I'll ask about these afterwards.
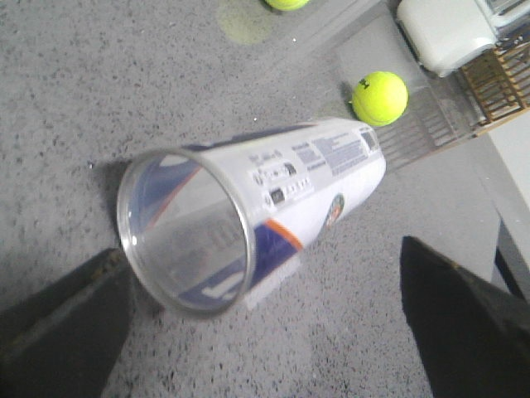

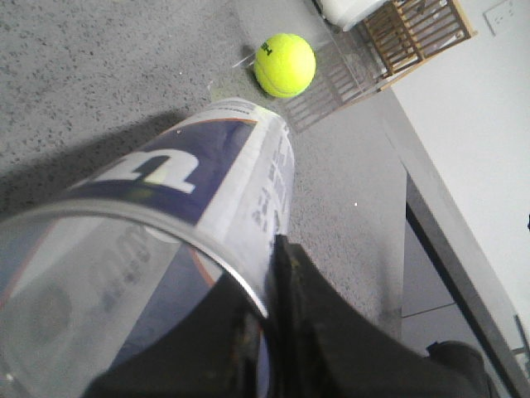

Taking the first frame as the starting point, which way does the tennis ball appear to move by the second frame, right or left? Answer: left
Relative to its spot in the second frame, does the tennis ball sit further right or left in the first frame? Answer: right
